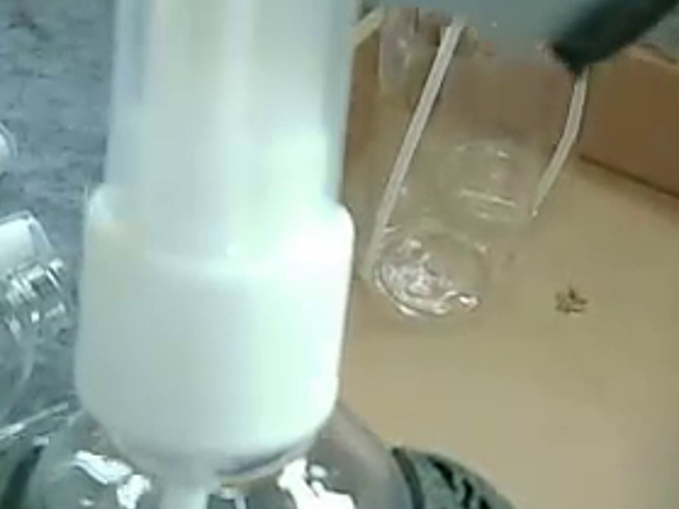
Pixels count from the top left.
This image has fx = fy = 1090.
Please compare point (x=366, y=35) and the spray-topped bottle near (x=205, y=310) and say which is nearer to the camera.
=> spray-topped bottle near (x=205, y=310)
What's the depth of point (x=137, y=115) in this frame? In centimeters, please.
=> 8.2
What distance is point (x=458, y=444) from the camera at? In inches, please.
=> 10.0
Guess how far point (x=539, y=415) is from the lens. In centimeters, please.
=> 26.3
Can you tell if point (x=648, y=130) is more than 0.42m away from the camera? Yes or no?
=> No.
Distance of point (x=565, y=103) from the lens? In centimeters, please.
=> 32.1
